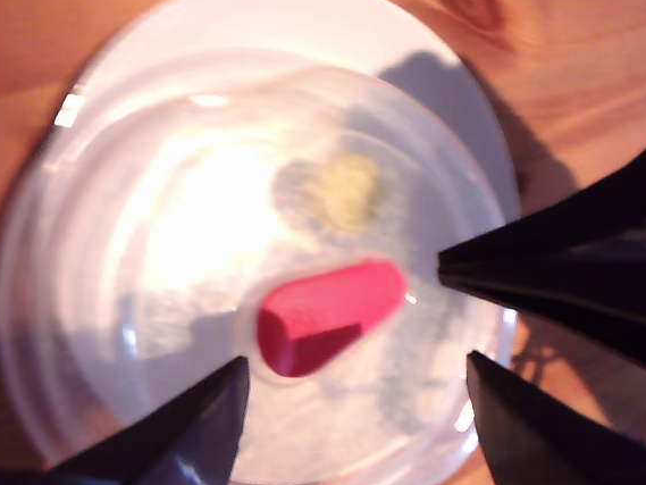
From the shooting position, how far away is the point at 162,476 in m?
0.086

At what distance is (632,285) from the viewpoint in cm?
13.6

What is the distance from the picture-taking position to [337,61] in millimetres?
214

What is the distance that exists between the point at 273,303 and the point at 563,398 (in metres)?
0.220

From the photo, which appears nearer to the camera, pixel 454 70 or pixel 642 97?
pixel 454 70

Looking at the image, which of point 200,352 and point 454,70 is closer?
point 200,352

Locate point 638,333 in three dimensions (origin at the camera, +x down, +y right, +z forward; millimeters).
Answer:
(29, 99, 157)

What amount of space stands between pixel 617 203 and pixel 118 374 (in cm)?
17.5

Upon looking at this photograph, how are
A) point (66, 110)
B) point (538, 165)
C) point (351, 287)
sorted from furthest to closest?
point (538, 165), point (66, 110), point (351, 287)

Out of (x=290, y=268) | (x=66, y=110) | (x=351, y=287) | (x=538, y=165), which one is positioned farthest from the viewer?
(x=538, y=165)

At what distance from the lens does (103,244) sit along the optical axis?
0.178m

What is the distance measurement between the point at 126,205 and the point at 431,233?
0.432ft

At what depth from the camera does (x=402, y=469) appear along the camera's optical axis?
0.784 ft

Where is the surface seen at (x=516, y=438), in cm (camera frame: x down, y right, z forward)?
(3.9, 3.8, 10.0)

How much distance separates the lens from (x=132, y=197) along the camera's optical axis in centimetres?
18.4

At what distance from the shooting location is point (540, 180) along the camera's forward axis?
27.6 cm

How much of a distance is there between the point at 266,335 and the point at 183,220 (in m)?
0.065

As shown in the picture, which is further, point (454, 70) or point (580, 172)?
point (580, 172)

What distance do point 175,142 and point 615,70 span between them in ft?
0.822

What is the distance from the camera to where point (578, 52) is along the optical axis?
281mm

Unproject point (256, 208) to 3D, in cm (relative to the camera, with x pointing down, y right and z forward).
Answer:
(-1.4, -2.7, 20.9)

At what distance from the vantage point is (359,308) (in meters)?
0.167

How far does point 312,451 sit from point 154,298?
0.092 m
